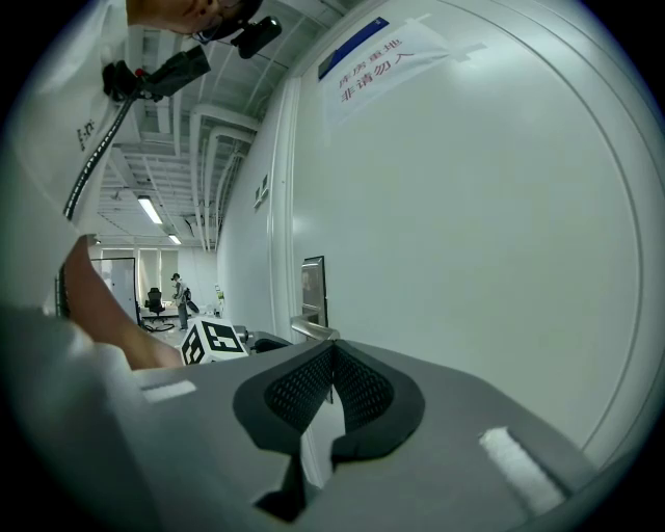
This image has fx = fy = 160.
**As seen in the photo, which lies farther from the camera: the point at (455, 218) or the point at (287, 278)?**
the point at (287, 278)

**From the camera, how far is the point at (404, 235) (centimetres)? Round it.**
19 cm

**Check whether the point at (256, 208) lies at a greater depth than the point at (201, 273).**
no

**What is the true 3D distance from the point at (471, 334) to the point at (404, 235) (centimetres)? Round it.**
14 cm

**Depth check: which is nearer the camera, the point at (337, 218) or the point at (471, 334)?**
the point at (471, 334)

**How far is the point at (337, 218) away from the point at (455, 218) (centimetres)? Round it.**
19 cm

